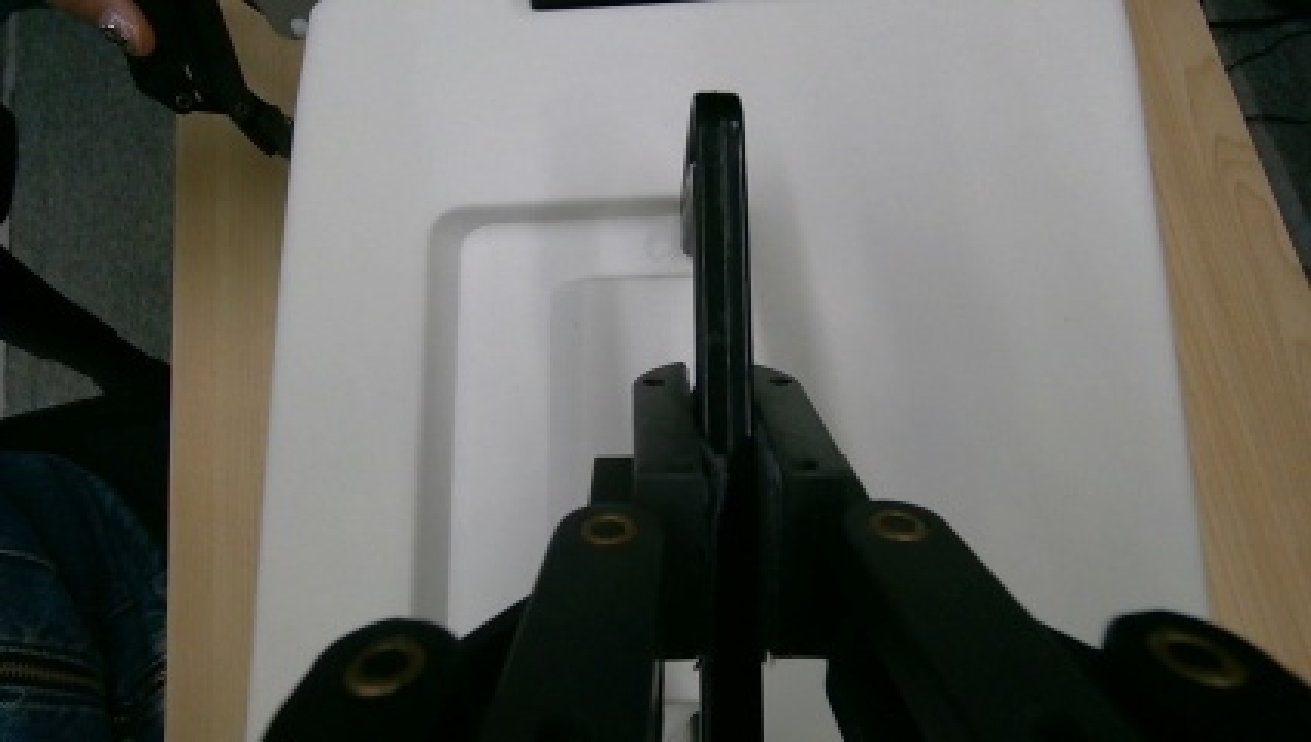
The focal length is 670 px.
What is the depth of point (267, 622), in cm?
11.5
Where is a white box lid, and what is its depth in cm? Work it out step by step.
Location: (956, 233)
Edge pixels: (278, 370), (1162, 266)
Apparent span = √((1162 − 278)² + (370 − 266)²) = 890 px
Physical span ≈ 16.4 cm
Depth = focal length × physical span / apparent span = 670 × 16.4 / 890 = 12.3 cm
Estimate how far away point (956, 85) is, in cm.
13.3
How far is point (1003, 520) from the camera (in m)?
0.113
